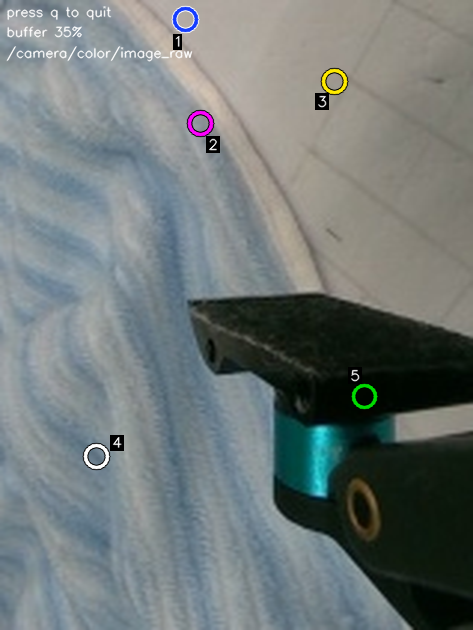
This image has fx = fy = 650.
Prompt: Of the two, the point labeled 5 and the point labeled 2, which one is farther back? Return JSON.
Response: {"estimate": "point labeled 2"}

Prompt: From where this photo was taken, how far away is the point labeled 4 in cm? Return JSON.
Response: {"estimate_cm": 21.0}

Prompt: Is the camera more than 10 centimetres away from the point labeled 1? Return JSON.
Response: {"estimate": true}

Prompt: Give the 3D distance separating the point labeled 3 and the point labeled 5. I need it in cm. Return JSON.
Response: {"estimate_cm": 9.5}

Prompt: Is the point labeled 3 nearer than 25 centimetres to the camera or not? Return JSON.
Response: {"estimate": true}

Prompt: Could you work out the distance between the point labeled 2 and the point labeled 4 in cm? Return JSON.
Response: {"estimate_cm": 10.8}

